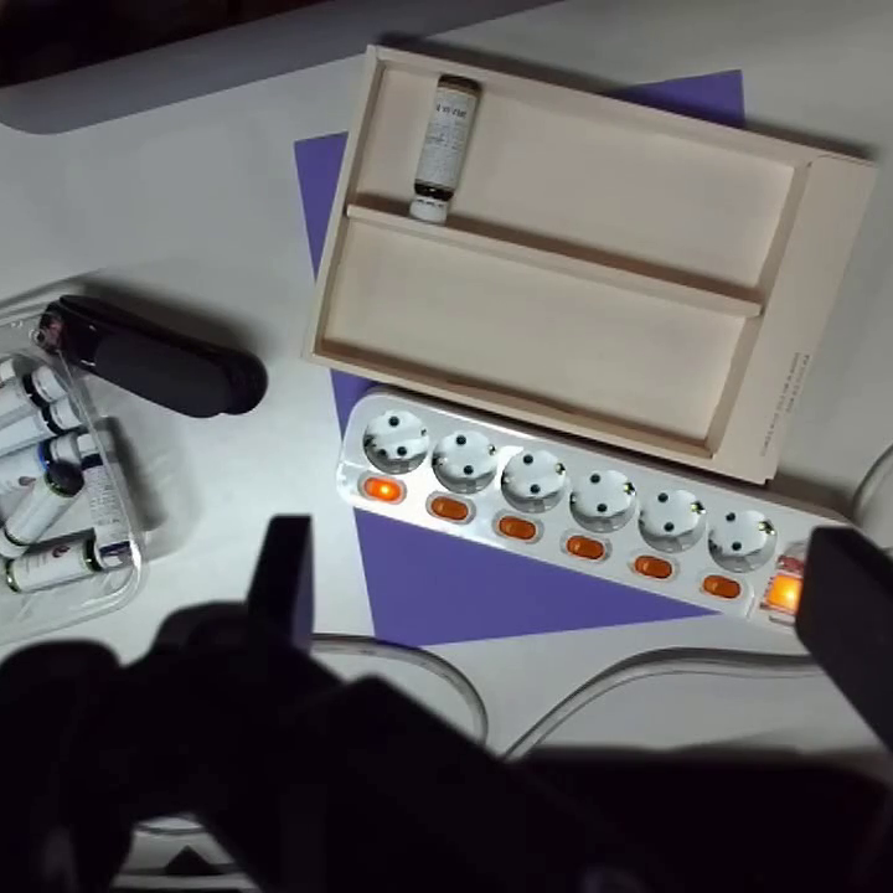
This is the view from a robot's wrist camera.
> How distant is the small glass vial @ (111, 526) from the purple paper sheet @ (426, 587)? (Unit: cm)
20.6
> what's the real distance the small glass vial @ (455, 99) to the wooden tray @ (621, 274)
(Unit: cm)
13.8
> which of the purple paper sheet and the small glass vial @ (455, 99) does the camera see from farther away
purple paper sheet
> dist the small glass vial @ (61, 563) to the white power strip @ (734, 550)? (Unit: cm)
42.4
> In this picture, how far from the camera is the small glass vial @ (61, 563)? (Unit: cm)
59.2
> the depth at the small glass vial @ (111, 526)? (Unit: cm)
58.1
